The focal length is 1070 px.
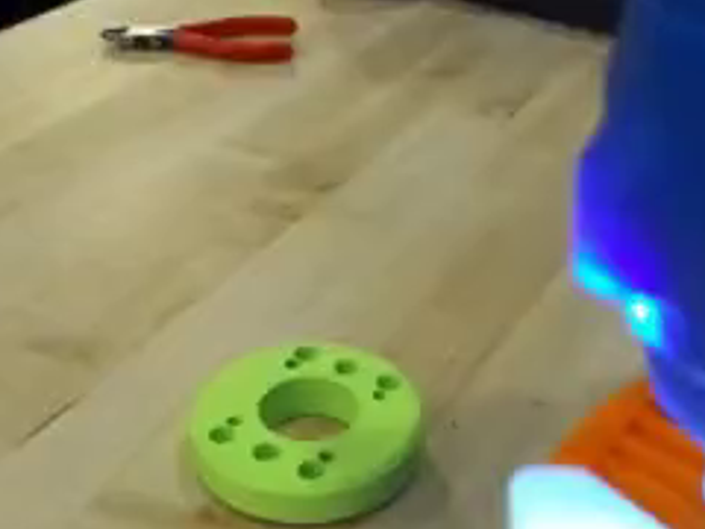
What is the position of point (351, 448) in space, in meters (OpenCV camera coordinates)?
(0.000, 0.067, 0.390)

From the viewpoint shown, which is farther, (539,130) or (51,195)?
(539,130)

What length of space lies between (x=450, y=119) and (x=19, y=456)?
36.3 centimetres

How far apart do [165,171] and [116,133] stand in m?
0.06

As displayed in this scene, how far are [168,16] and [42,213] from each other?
11.63 inches

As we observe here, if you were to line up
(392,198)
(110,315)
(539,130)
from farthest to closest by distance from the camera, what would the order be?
(539,130), (392,198), (110,315)

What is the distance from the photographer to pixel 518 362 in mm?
467

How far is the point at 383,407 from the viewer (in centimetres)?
41.1

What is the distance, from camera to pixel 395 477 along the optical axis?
39.0cm

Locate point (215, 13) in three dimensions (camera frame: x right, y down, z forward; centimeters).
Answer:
(-10.0, -18.7, 83.6)

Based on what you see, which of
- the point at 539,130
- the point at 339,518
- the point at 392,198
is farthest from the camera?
the point at 539,130

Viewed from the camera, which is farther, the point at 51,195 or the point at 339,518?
the point at 51,195

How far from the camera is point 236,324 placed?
1.618 ft

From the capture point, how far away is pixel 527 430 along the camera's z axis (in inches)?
16.90

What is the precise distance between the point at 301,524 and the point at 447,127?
1.125ft

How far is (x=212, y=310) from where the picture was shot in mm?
502

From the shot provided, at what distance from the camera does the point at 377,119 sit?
68.1 cm

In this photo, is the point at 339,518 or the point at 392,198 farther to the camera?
the point at 392,198

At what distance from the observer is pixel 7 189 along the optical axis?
0.60 metres

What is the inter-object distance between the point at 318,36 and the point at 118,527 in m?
0.49

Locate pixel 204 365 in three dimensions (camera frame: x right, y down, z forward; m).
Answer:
(-0.063, 0.044, 0.468)

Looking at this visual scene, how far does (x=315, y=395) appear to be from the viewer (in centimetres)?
42.5

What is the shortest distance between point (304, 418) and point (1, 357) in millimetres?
140
